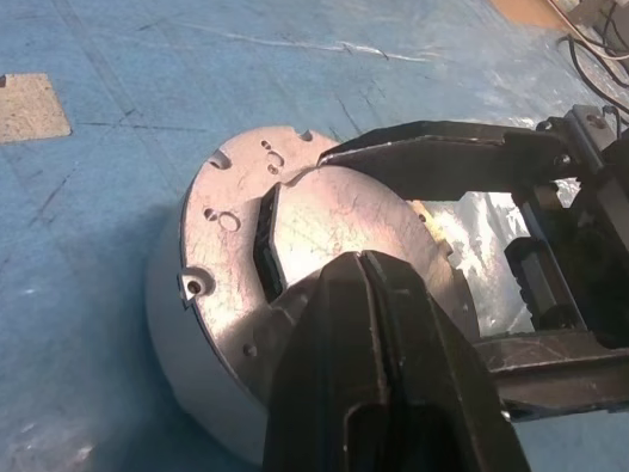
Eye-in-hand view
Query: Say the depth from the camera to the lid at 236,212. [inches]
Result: The lid at 236,212 sits about 4.3 in away.
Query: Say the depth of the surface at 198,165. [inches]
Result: The surface at 198,165 sits about 6.4 in away.
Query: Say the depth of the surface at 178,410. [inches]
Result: The surface at 178,410 sits about 4.5 in away.
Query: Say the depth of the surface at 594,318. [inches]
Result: The surface at 594,318 sits about 5.1 in away.
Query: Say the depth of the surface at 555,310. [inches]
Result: The surface at 555,310 sits about 5.4 in away.
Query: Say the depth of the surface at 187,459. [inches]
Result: The surface at 187,459 sits about 4.4 in away.
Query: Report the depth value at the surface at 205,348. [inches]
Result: 3.7 in.
